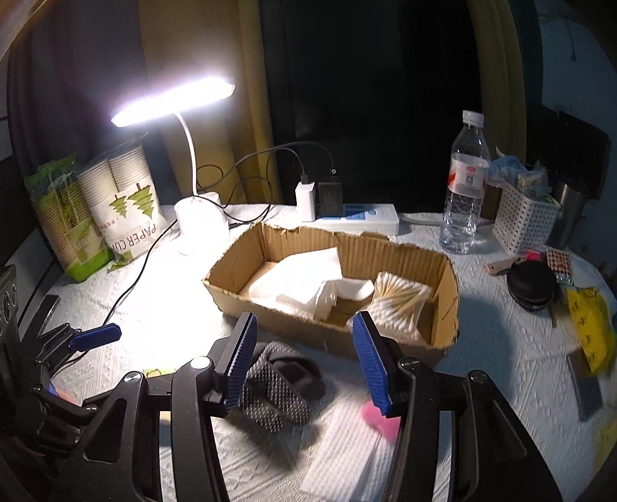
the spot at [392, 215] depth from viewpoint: 40 centimetres
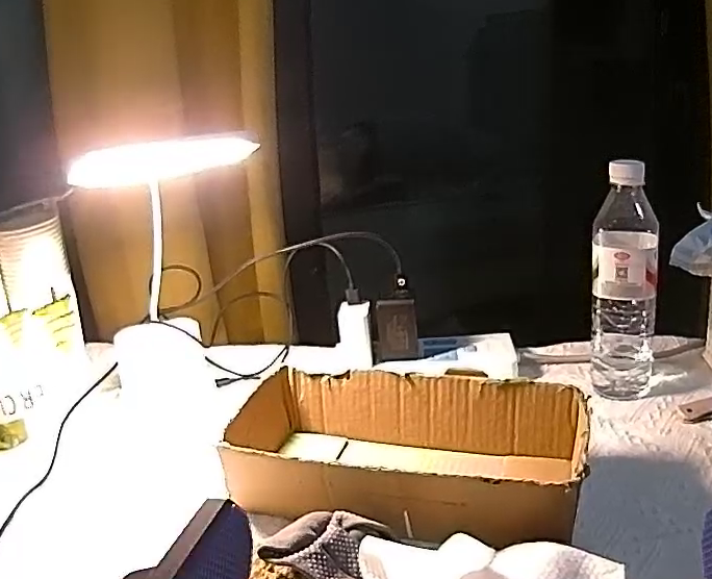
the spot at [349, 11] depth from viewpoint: 95 centimetres
